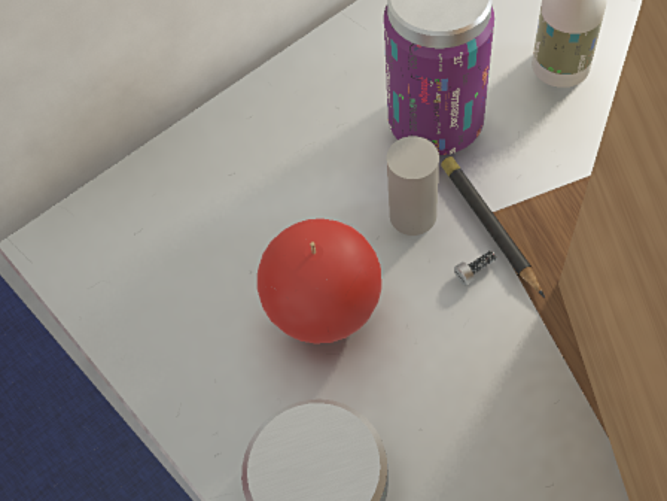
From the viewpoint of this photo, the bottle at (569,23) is 627 mm away.
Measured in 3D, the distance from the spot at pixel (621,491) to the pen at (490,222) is 197 mm.
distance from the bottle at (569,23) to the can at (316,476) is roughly 360 mm
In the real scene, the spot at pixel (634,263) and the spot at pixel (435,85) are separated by 205 mm, point to point.
